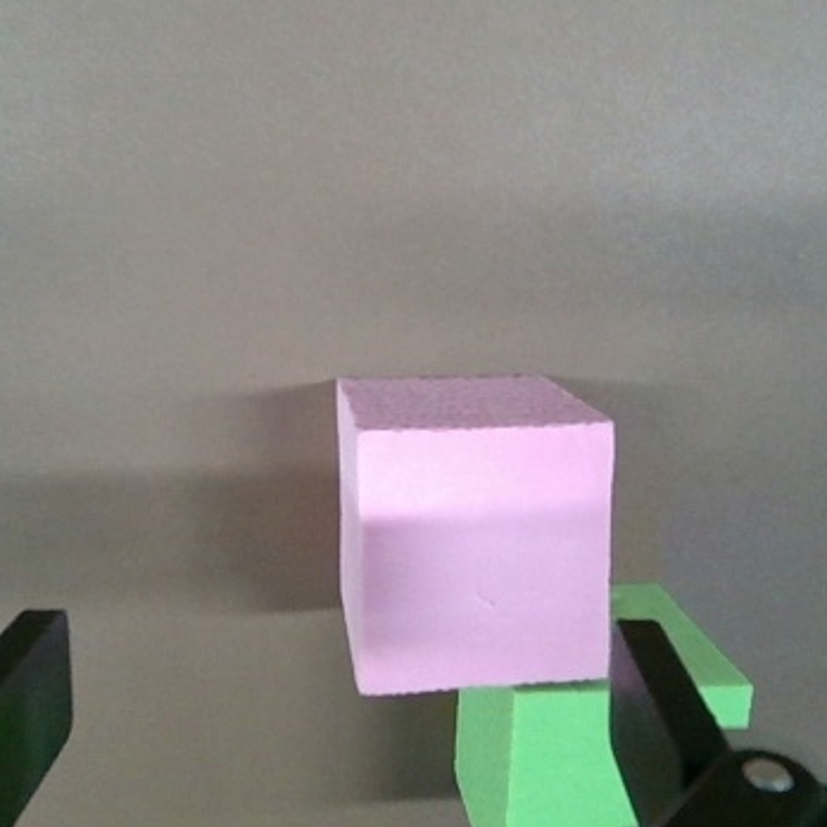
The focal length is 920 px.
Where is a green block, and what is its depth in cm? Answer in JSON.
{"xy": [543, 792], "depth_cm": 21.8}
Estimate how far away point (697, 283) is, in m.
0.265
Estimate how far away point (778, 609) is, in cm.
28.4
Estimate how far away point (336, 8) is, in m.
0.243
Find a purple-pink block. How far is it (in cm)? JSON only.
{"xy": [474, 478], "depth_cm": 20.4}
